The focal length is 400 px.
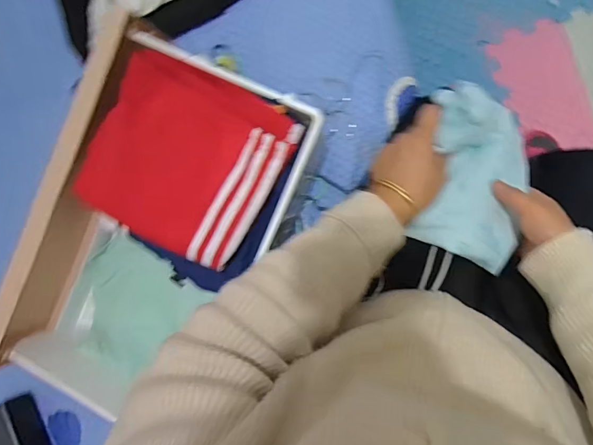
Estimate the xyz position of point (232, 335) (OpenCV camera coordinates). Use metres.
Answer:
(-0.050, 0.089, 0.313)

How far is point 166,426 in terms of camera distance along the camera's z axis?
247 mm

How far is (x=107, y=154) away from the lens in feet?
1.567

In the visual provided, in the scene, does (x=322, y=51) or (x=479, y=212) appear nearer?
(x=479, y=212)

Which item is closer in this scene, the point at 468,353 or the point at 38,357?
the point at 468,353

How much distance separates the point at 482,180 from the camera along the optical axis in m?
0.441

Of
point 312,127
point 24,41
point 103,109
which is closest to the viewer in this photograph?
point 312,127

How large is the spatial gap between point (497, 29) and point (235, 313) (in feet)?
3.039

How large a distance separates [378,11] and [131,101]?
1.167ft

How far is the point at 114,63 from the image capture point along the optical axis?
0.467 m

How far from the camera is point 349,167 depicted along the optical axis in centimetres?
55.4

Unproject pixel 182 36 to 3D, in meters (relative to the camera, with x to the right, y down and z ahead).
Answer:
(-0.163, -0.269, 0.584)

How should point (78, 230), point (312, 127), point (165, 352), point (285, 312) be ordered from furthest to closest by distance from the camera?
1. point (78, 230)
2. point (312, 127)
3. point (285, 312)
4. point (165, 352)

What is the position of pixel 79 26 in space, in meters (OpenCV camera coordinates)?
(-0.306, -0.278, 0.582)

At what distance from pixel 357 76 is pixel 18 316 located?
0.531 meters

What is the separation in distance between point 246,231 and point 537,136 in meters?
0.786

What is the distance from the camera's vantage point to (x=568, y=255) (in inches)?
14.67

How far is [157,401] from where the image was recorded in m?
0.270

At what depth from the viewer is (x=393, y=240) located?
369mm

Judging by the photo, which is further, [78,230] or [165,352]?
[78,230]

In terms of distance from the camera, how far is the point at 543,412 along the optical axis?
0.314 metres

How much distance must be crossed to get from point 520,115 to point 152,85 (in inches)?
32.68

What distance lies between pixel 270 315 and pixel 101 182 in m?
0.284
